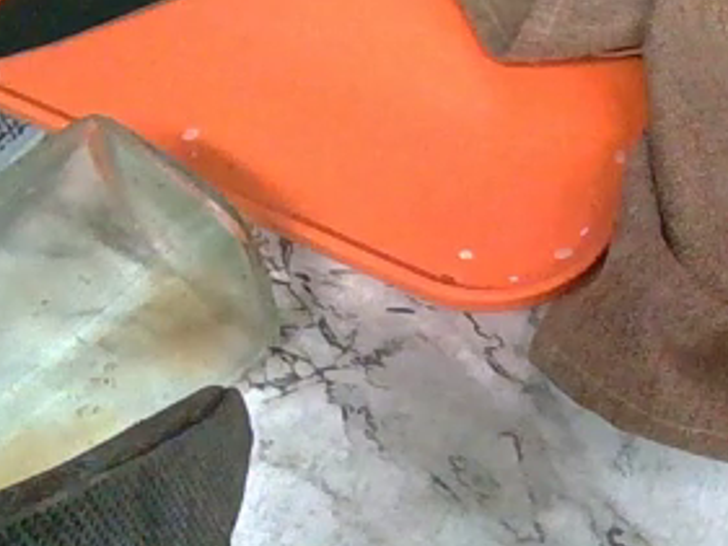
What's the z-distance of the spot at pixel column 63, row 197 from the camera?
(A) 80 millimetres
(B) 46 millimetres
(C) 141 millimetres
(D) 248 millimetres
(D) 248 millimetres
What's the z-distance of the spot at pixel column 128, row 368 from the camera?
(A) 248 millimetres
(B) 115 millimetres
(A) 248 millimetres
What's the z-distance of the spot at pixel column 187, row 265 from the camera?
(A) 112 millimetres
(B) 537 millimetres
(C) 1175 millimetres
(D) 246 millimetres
(D) 246 millimetres
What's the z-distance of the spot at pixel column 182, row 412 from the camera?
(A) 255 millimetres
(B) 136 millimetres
(B) 136 millimetres
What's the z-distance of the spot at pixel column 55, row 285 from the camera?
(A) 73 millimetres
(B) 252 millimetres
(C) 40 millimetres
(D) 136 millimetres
(B) 252 millimetres
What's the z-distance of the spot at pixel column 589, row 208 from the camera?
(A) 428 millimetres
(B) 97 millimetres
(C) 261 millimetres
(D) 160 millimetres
(C) 261 millimetres
